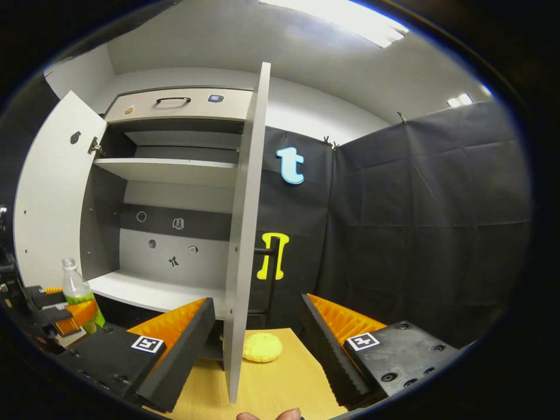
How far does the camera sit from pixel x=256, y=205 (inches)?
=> I'd say 7.7in.
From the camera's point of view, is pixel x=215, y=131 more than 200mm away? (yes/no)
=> Yes.
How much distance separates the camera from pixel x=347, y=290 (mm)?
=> Depth: 915mm.
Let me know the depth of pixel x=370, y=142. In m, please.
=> 1.022m or so.
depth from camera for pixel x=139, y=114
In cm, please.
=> That's 36.6cm.
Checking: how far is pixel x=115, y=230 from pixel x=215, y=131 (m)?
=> Roughly 0.583m.
